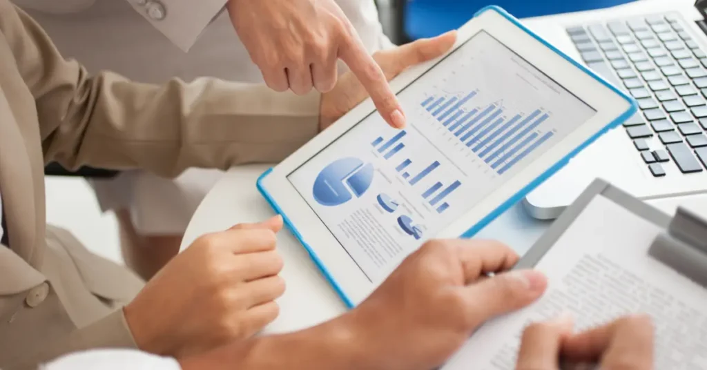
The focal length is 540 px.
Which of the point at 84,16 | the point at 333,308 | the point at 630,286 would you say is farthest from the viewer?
the point at 84,16

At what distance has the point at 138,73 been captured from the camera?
2.60 ft

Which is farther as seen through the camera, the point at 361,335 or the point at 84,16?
the point at 84,16

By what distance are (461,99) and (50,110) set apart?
447 millimetres

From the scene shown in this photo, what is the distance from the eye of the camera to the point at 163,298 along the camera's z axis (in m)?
0.45

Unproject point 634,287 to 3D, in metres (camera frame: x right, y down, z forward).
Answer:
(0.17, 0.06, 0.33)

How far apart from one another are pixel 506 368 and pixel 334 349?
0.12m

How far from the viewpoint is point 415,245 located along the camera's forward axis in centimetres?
44

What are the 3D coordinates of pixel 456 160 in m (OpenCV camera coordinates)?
(0.09, -0.02, 0.47)

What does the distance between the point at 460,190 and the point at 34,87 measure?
0.46m

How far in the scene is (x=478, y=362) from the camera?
33 cm

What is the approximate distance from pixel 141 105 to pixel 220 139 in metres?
0.11

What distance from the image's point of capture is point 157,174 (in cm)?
66

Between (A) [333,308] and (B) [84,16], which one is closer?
(A) [333,308]

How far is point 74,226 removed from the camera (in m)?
1.30

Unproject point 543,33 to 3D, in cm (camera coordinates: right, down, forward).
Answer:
(22, -18, 64)

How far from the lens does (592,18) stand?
652 mm

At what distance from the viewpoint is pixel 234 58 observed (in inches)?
30.6

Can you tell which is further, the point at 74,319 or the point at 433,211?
the point at 74,319

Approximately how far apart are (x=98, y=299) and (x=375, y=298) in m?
0.44

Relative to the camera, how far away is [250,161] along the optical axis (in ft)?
1.92

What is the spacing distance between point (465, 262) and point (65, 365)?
0.28 m

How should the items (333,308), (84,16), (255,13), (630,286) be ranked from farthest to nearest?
(84,16) → (255,13) → (333,308) → (630,286)
